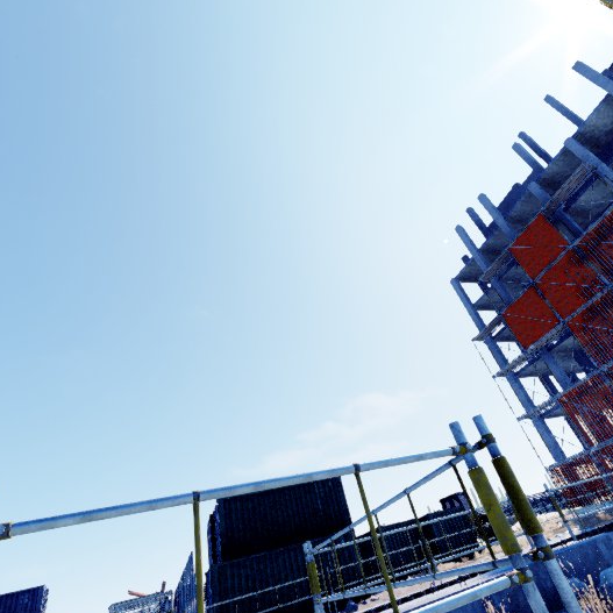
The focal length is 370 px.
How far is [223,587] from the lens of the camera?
13827 millimetres

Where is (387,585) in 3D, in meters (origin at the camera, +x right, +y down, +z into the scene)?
(0.28, 0.97, 1.26)

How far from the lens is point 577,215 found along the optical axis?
29.3 metres

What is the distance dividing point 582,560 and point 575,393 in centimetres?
2603

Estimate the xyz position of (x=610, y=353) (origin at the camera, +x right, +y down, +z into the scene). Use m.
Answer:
(21.53, 3.30, 25.13)

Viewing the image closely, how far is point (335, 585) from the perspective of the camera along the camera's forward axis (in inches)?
579

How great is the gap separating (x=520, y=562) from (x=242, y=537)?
1771 centimetres

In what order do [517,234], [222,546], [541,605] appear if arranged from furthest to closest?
1. [517,234]
2. [222,546]
3. [541,605]

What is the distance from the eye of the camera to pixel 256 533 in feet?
54.0

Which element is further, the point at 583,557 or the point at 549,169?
the point at 549,169

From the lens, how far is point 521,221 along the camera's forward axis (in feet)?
113

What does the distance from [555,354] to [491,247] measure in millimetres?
12060

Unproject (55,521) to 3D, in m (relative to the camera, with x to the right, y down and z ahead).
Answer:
(-0.74, 0.64, 1.13)

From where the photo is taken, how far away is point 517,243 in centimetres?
3024

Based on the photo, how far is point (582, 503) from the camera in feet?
81.3

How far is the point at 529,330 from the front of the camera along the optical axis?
94.9ft

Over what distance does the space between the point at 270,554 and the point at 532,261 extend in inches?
1087

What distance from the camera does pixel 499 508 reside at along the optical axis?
1.52 metres

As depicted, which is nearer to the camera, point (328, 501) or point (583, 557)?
point (583, 557)

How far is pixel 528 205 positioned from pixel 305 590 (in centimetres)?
3425

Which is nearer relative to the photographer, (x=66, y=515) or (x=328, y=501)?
(x=66, y=515)

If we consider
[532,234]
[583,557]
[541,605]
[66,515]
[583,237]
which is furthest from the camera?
[532,234]

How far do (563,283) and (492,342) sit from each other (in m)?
9.78
